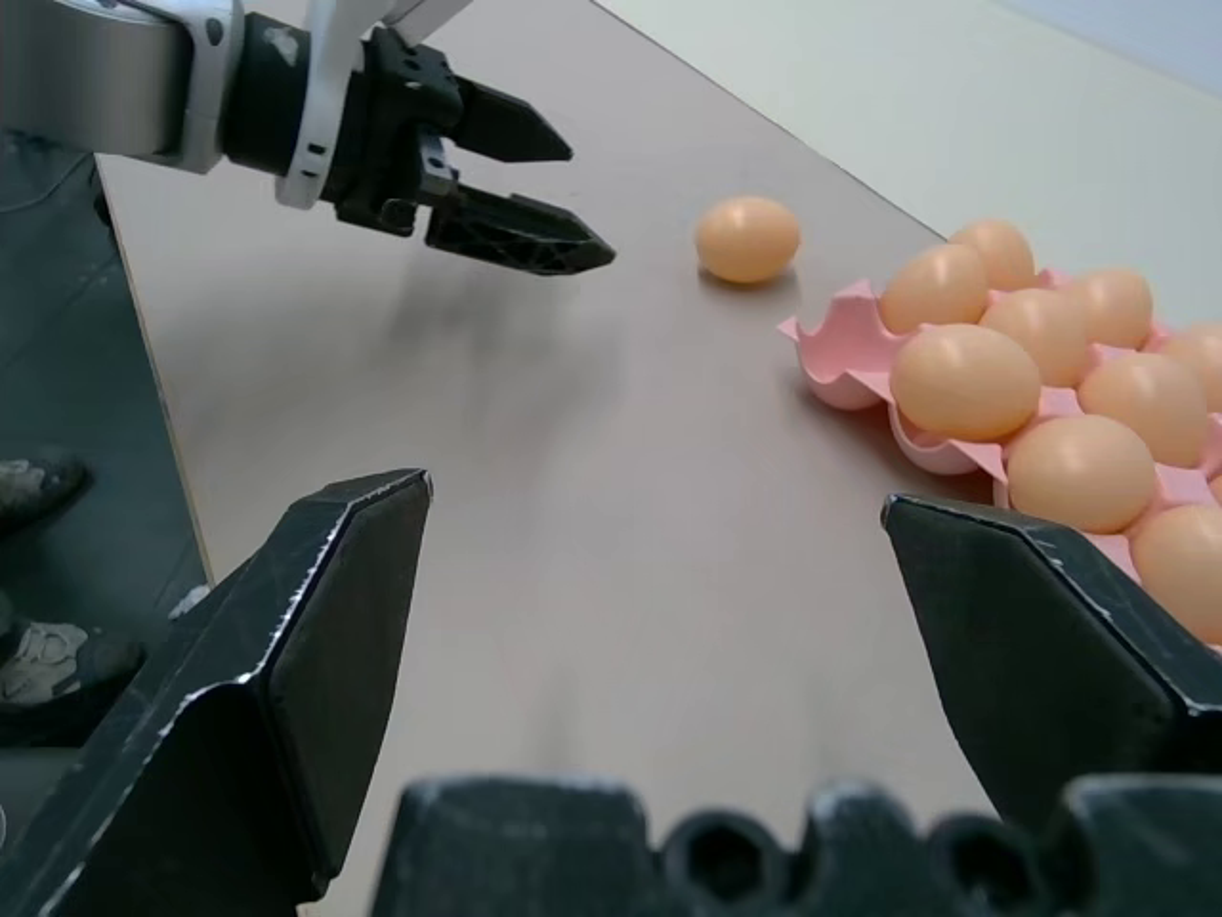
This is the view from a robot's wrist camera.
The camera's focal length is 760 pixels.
Judging by the image, how wide do you think the egg at column 747, row 235 is in centimeters?
=> 4.8
